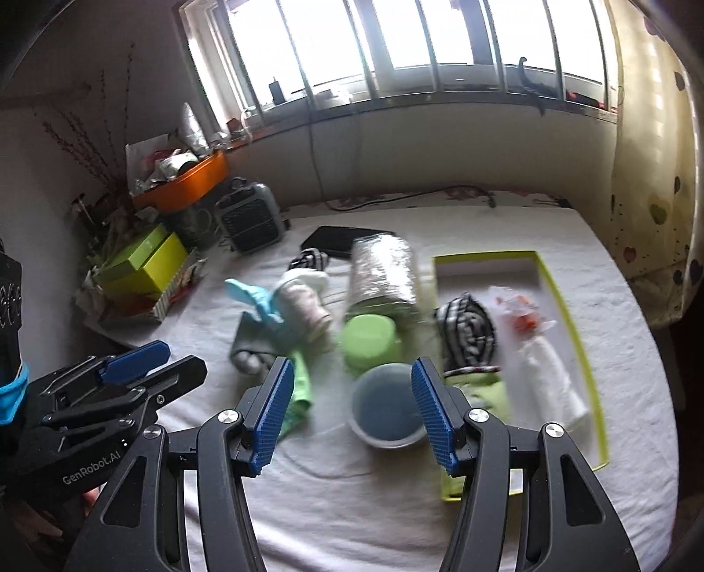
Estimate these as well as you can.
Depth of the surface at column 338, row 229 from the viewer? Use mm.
491 millimeters
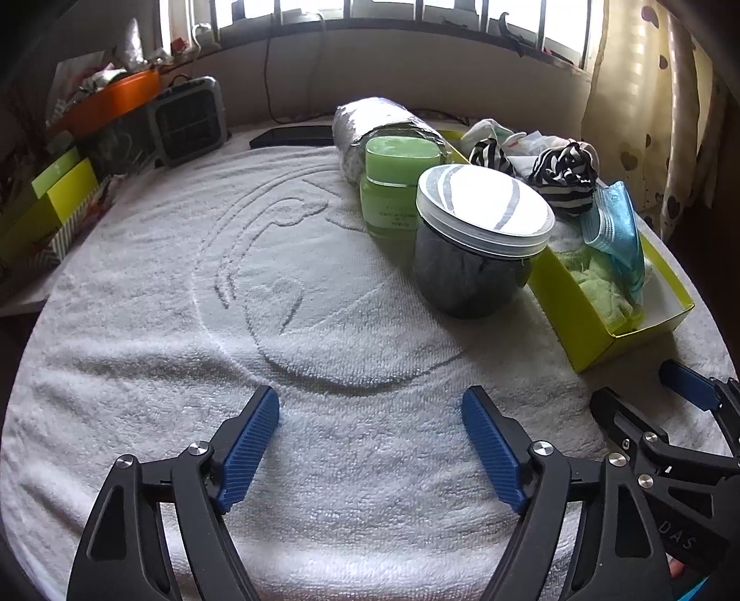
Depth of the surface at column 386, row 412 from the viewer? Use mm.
116 millimeters
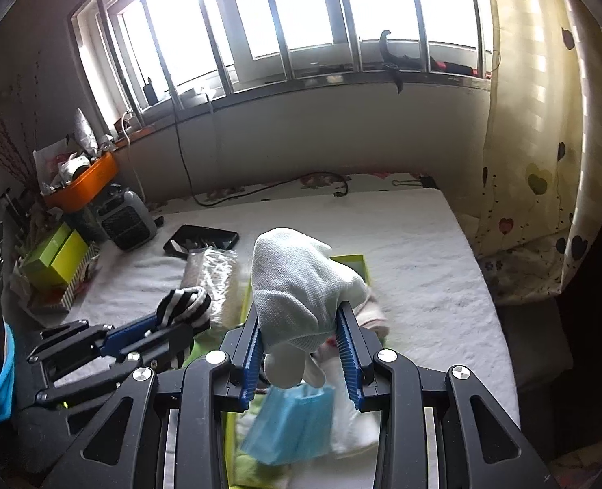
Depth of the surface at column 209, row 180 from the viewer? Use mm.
598 millimeters
